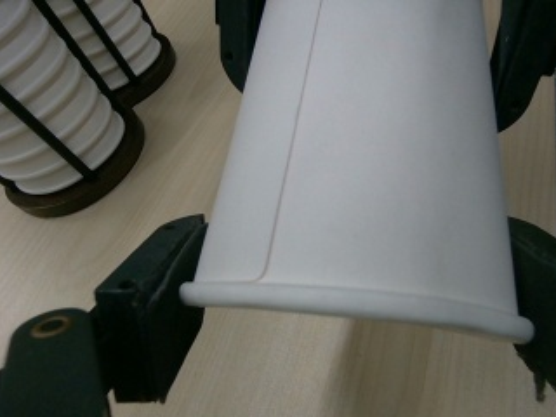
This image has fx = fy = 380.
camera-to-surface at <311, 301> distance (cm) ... 6.0
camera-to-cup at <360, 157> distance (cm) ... 6.8
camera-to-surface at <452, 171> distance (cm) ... 6.8
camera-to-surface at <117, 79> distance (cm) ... 31.6
